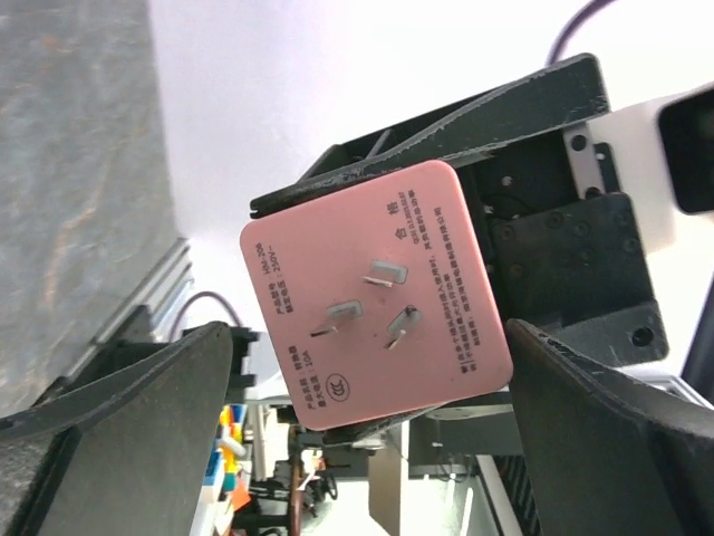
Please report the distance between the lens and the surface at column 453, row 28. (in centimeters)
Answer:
67.7 cm
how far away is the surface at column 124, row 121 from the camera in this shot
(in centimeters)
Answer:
55.1 cm
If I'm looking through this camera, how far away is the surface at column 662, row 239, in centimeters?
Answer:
17.9 cm
